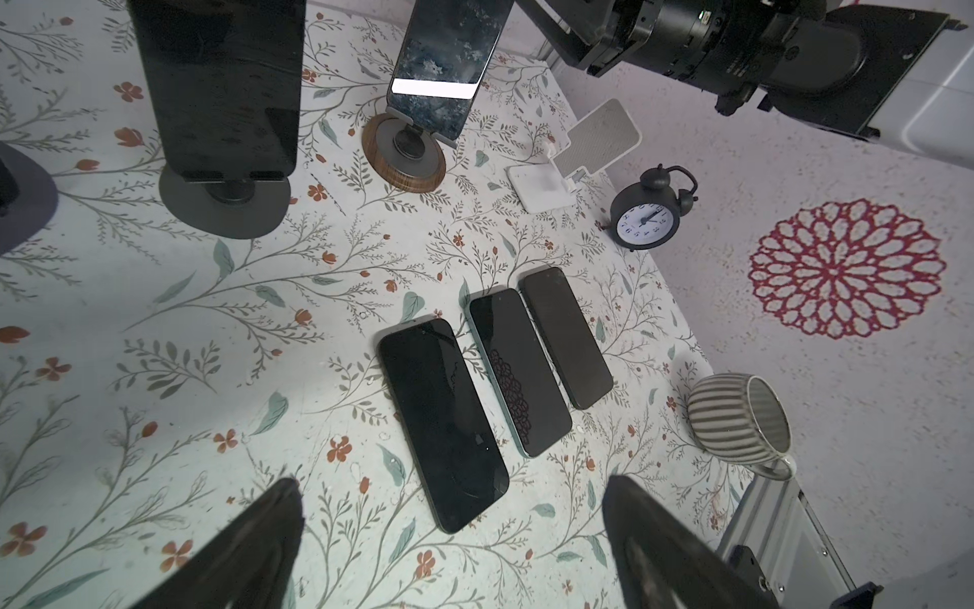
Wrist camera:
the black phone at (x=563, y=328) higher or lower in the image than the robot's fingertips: Higher.
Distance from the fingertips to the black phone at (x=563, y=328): 12.3 inches.
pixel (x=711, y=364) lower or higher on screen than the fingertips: Higher.
